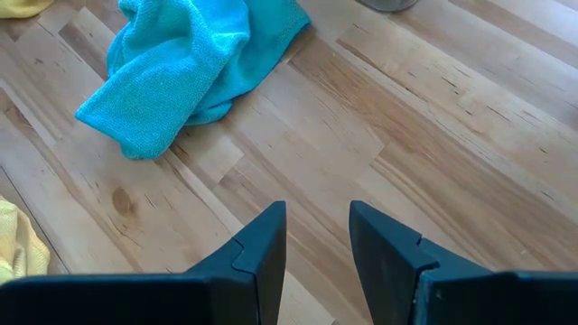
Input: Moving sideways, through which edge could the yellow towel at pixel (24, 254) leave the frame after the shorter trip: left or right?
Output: left
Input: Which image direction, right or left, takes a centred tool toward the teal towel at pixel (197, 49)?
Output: left
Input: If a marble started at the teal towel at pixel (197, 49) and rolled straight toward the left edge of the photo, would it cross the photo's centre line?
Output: no
